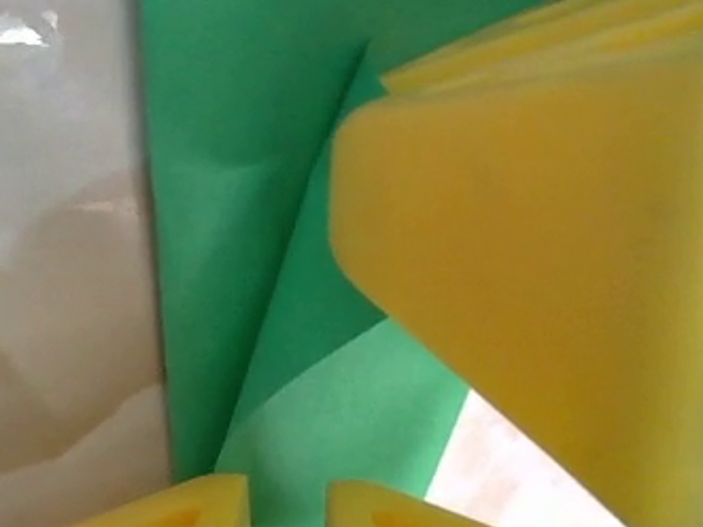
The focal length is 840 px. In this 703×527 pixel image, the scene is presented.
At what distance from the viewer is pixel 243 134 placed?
0.086 meters

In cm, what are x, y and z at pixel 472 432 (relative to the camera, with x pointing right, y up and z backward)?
(1.8, -2.5, -12.9)

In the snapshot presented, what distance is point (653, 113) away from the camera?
0.156ft

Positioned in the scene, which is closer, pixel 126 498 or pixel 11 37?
pixel 11 37

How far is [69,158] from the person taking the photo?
2.96 inches

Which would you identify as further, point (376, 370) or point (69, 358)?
point (376, 370)

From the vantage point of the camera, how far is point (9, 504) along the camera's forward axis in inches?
3.20

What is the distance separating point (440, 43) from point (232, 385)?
0.048 metres

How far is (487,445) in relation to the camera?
0.436 ft

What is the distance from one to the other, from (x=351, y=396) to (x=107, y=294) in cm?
3.4

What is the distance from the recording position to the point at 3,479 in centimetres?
8.0

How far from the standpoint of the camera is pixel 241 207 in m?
0.088

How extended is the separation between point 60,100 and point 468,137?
3.7cm

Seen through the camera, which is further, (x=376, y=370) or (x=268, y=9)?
(x=376, y=370)

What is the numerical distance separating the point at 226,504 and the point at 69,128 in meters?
0.039

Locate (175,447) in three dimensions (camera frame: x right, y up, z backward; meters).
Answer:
(-0.019, -0.020, -0.092)

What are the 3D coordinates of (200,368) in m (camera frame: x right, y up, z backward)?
(-0.016, -0.011, -0.091)

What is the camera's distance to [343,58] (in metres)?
0.092

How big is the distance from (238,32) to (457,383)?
0.056 m

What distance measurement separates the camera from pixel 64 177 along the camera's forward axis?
0.075 m
